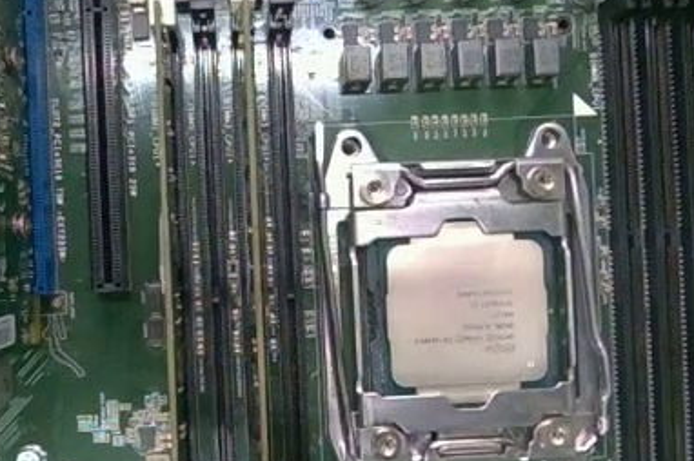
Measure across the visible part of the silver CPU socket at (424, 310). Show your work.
True size: about 7.6 cm
Opposite edges: (321, 316), (597, 301)
Apparent size = sqrt((597 - 321)^2 + (316 - 301)^2) = 276 px
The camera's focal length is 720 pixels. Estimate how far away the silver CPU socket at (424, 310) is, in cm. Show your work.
Distance from the camera = focal length * true size / apparent size = 720 * 7.6 / 276 = 19.8 cm
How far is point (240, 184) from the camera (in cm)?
19.9
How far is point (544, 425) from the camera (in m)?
0.195
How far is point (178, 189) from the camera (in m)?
0.199
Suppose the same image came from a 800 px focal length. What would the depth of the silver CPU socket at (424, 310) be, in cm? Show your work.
Distance from the camera = focal length * true size / apparent size = 800 * 7.6 / 276 = 22.0 cm
